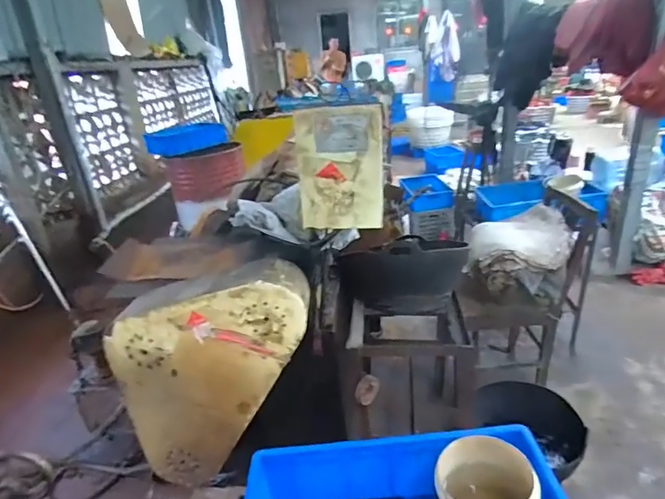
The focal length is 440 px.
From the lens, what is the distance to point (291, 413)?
4.605 ft

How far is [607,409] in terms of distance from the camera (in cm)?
169.9

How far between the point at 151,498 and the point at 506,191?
211.5 centimetres

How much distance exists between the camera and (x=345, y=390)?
58.37 inches

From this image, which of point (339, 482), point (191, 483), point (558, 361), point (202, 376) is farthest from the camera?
point (558, 361)

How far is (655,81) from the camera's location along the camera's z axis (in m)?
2.237

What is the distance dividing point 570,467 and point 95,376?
6.287 ft

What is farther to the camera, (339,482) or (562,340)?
(562,340)

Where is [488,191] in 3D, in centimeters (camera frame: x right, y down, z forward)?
(84.5, -31.6, 236.9)

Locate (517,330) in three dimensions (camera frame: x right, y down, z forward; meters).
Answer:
(0.927, 0.408, 2.195)

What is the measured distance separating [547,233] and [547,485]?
117.2cm

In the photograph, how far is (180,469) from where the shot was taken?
57.41 inches

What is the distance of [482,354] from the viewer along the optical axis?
227.0 centimetres

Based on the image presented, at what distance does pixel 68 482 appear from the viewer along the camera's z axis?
5.534 ft

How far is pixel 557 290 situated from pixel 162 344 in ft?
4.629

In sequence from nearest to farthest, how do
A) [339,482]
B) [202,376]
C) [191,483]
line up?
[339,482] → [202,376] → [191,483]

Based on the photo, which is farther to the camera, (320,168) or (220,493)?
(220,493)

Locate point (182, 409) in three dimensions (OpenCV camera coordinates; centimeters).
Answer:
(-46.6, 49.6, 136.1)

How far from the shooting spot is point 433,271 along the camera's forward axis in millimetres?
1615

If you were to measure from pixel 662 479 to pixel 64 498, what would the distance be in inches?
84.70

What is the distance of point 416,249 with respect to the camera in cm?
162.2

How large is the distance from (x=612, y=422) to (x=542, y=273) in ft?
2.046
